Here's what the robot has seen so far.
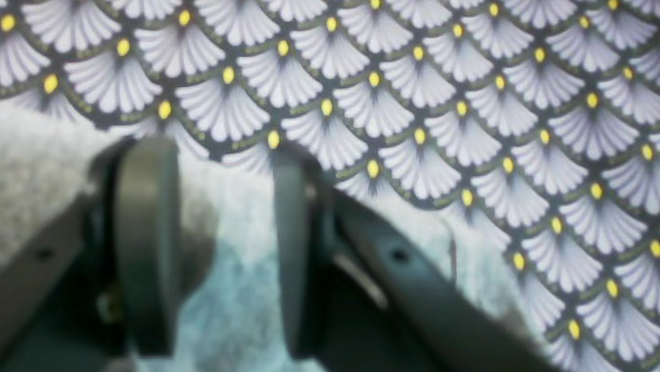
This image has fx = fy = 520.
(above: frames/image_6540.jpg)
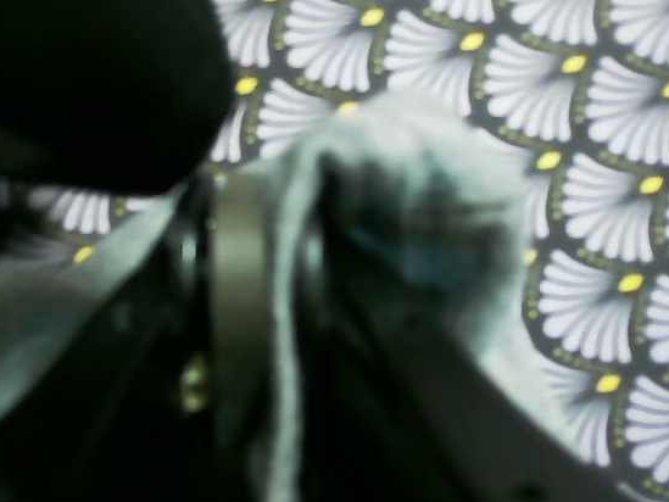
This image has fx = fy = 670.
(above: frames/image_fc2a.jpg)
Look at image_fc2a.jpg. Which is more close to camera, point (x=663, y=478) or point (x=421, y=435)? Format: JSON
{"value": "point (x=421, y=435)"}

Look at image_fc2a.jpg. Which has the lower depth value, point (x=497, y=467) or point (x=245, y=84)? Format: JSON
{"value": "point (x=497, y=467)"}

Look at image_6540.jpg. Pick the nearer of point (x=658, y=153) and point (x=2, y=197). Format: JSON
{"value": "point (x=2, y=197)"}

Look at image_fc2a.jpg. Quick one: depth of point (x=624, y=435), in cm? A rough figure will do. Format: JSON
{"value_cm": 18}

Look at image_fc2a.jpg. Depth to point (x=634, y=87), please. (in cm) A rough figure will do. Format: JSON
{"value_cm": 19}

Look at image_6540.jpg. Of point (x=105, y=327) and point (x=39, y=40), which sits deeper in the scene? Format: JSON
{"value": "point (x=39, y=40)"}

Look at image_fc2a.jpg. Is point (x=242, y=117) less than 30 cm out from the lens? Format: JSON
{"value": true}

